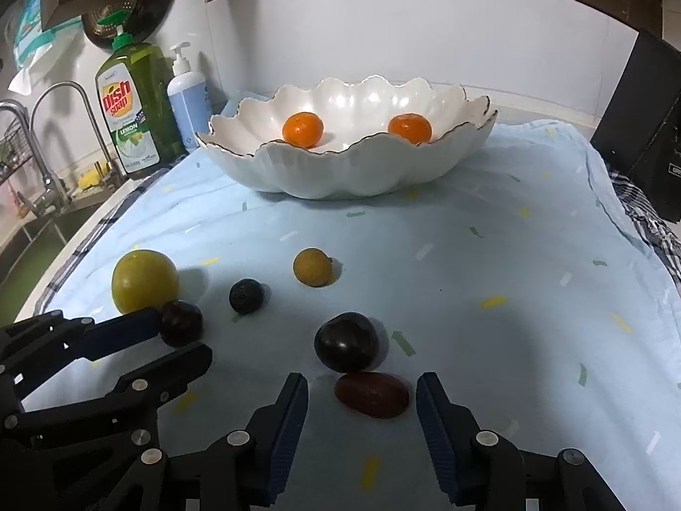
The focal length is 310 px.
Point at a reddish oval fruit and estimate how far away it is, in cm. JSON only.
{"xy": [378, 395], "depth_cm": 12.0}
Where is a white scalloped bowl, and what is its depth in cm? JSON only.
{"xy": [356, 161], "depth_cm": 17.0}
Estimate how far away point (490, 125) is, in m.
0.197
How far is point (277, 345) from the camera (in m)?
0.151
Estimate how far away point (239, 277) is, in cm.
18.6
